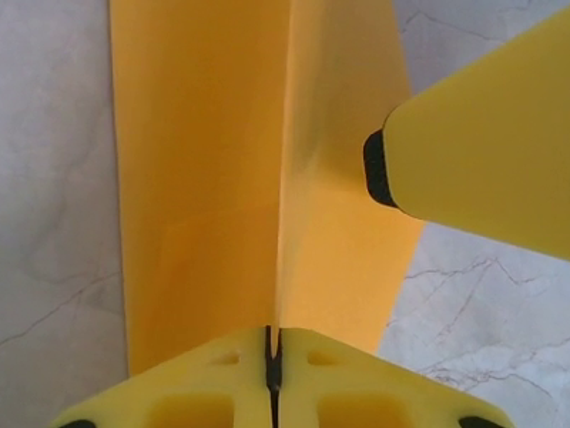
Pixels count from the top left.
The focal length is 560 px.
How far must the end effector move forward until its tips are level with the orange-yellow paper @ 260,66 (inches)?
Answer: 2.2
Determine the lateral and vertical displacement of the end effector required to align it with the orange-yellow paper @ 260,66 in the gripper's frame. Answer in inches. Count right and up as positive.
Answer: (-0.1, 1.3)
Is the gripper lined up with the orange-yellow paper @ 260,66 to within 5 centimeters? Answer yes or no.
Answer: yes
